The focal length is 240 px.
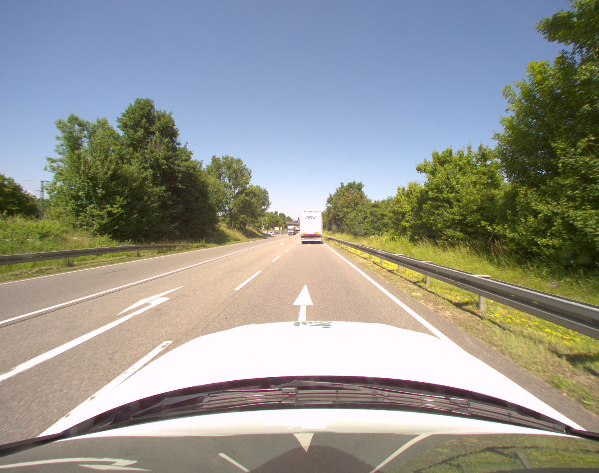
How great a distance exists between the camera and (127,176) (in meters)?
18.8

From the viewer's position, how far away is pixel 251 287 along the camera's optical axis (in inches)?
259

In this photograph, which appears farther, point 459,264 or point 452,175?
point 452,175

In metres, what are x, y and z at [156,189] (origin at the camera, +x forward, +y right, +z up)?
(21.76, -12.75, 4.22)

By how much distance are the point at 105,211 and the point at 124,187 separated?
259 cm

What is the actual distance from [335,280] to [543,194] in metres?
6.13

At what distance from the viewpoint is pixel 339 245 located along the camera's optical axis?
2364 centimetres

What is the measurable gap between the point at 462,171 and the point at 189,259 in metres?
14.9

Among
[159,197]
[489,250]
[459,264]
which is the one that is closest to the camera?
[459,264]

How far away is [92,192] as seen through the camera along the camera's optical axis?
1659cm

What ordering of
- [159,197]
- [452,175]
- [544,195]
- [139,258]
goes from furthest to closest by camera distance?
[159,197]
[139,258]
[452,175]
[544,195]

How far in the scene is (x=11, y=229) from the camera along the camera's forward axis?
12.5 m

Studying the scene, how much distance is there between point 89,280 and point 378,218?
25.2 metres

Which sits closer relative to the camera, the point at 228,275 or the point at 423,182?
the point at 228,275

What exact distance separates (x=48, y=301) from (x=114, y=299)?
1401 millimetres

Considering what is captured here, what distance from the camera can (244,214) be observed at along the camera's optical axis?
51.5m

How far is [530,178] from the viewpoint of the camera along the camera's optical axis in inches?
267

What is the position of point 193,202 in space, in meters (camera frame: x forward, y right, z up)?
(26.79, -11.72, 3.72)

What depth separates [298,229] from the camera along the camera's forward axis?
2829 cm

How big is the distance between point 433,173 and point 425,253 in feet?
14.4

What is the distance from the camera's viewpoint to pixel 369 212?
97.3 ft

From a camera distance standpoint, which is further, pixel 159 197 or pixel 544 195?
pixel 159 197

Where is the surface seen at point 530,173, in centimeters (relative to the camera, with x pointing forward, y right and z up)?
(671, 688, 184)
